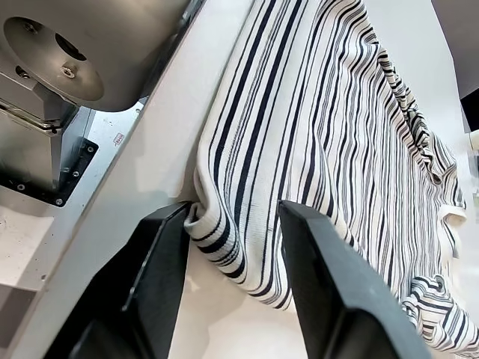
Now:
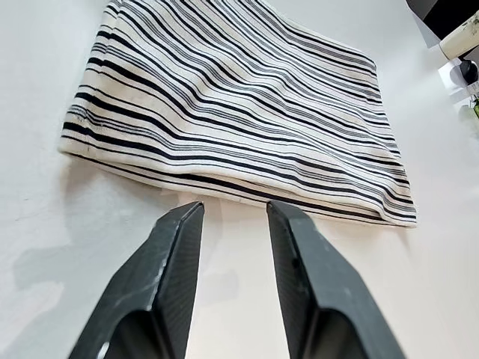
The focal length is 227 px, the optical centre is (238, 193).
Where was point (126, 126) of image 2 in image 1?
moved
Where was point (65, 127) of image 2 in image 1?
moved
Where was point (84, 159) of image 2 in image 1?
moved
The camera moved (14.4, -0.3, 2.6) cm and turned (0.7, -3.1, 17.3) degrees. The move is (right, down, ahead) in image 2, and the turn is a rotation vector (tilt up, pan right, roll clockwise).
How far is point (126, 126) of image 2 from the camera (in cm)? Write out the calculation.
In image 1: it moved, so can't triangulate
Estimated depth ≈ 14.7 cm
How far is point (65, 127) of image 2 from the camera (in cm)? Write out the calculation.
In image 1: it moved, so can't triangulate
Estimated depth ≈ 13.2 cm
